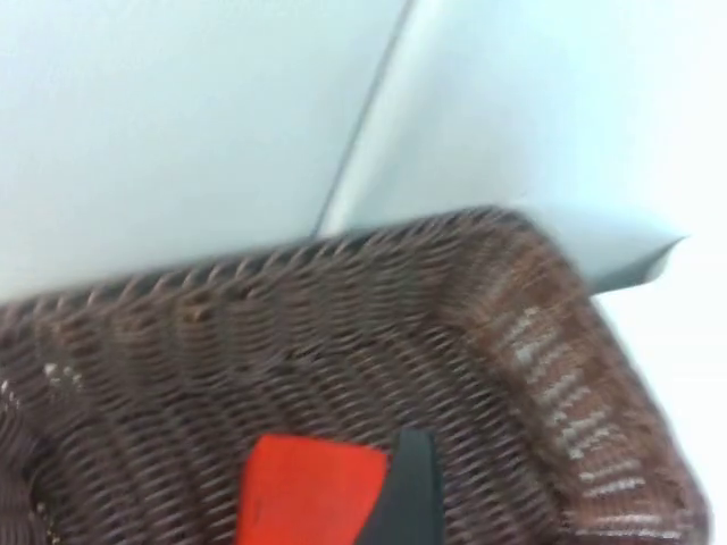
For my depth test, please say which of pixel (683, 328) and the red cube seen at (307, 501) is the farther object.
Pixel (683, 328)
For my depth test, please say which of pixel (450, 320) and pixel (184, 439) is the farther object.
Pixel (450, 320)
For my depth test, please say which of pixel (391, 442) and pixel (151, 334) is the farther object.
Pixel (391, 442)
